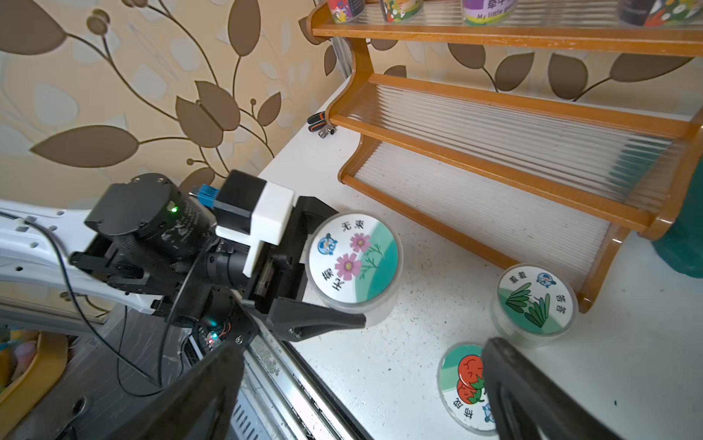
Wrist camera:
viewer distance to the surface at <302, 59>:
78.6 cm
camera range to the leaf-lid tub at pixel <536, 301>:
29.3 cm
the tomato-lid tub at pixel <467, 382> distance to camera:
27.8 cm
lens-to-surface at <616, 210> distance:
24.8 cm
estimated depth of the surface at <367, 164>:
62.0 cm
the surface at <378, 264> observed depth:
21.4 cm
